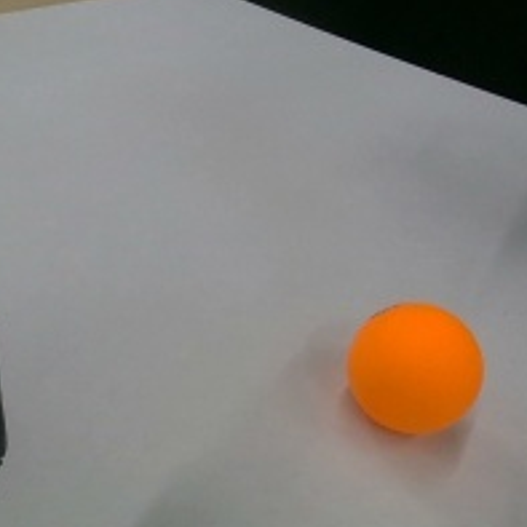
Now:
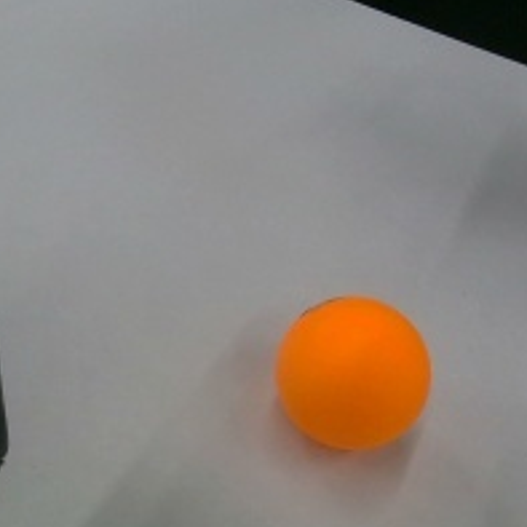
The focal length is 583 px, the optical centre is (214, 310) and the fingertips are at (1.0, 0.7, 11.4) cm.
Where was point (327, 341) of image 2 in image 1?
[393, 339]
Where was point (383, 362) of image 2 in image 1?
[442, 358]
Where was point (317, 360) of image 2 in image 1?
[384, 355]
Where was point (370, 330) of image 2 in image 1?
[430, 331]
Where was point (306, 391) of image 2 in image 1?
[374, 383]
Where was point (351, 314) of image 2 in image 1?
[414, 316]
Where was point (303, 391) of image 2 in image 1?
[372, 383]
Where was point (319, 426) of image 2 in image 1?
[386, 413]
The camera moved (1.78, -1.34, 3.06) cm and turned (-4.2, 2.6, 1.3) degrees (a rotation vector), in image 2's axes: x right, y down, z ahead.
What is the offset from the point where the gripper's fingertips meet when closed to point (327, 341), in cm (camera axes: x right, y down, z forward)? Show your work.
Same point in image 1: (393, 339)
Lens distortion: small
Without the rotation = (393, 339) rotated by (4.2, -2.6, -1.3) degrees = (364, 292)
Parallax in y = 292 - 341 = -49 px
Pixels from centre = 292 - 310 = -18 px
Depth = (focal length * move down - pixels from centre * move ahead) / parallax = (583 * (-1.34) - (-18) * 3.06) / (-49) = (-781.22 - (-55.08)) / (-49) = -726.14 / (-49) = 14.8 cm
Right of the camera = (x - centre x) * depth / focal length = (327 - 214) * 14.8 / 583 = 2.9 cm
Down from the camera = (y - centre y) * depth / focal length = (341 - 310) * 14.8 / 583 = 0.8 cm
From the fingertips = (right, down, depth) - fingertips = (2.9, 0.8, 14.8) - (1.0, 0.7, 11.4) = (1.9, 0.1, 3.4) cm
Would the fingertips close on that exact spot? no
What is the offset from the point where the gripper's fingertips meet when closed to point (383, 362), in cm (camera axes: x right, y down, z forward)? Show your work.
Same point in image 1: (442, 358)
Lens distortion: small
Without the rotation = (442, 358) rotated by (4.2, -2.6, -1.3) degrees = (412, 310)
Parallax in y = 310 - 362 = -52 px
Pixels from centre = 310 - 310 = 0 px
Depth = (focal length * move down - pixels from centre * move ahead) / parallax = (583 * (-1.34) - 0 * 3.06) / (-52) = (-781.22 - 0) / (-52) = -781.22 / (-52) = 15.0 cm
Right of the camera = (x - centre x) * depth / focal length = (383 - 214) * 15.0 / 583 = 4.3 cm
Down from the camera = (y - centre y) * depth / focal length = (362 - 310) * 15.0 / 583 = 1.3 cm
From the fingertips = (right, down, depth) - fingertips = (4.3, 1.3, 15.0) - (1.0, 0.7, 11.4) = (3.3, 0.6, 3.6) cm
Would the fingertips close on that exact spot? no
